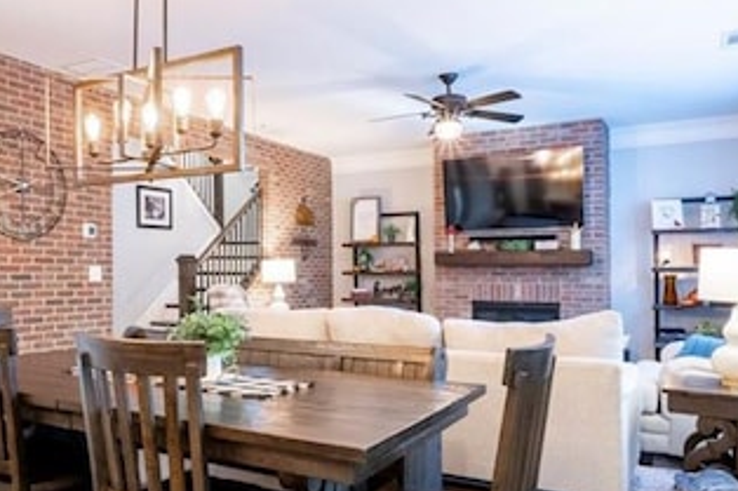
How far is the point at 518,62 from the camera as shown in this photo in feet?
18.1

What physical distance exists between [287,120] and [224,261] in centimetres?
159

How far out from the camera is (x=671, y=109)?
7.29m

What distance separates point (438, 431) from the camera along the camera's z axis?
2045 millimetres

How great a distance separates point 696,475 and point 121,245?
4.51m

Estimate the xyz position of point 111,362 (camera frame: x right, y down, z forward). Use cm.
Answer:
(-65, 30, 170)

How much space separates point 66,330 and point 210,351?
3.30 meters

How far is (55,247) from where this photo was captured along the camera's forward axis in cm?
508

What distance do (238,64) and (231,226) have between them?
5.03 meters

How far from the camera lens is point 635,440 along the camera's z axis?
404 centimetres

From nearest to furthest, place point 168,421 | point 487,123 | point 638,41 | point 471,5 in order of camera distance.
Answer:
point 168,421 < point 471,5 < point 638,41 < point 487,123

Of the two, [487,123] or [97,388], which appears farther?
[487,123]

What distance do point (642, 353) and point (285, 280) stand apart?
148 inches

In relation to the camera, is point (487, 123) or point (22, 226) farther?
point (487, 123)

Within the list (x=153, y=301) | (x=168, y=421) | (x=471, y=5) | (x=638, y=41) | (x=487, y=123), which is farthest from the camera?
(x=487, y=123)

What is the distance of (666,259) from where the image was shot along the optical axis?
777cm

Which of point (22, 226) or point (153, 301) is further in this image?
point (153, 301)

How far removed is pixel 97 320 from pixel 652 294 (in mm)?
5567

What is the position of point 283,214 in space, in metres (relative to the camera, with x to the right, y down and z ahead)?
(-1.04, -0.33, 8.29)

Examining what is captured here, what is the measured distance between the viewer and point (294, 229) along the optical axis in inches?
334

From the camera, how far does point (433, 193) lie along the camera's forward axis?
859cm

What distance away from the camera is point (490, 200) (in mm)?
7804

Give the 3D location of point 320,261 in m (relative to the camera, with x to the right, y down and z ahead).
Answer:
(-0.65, 0.23, 9.04)
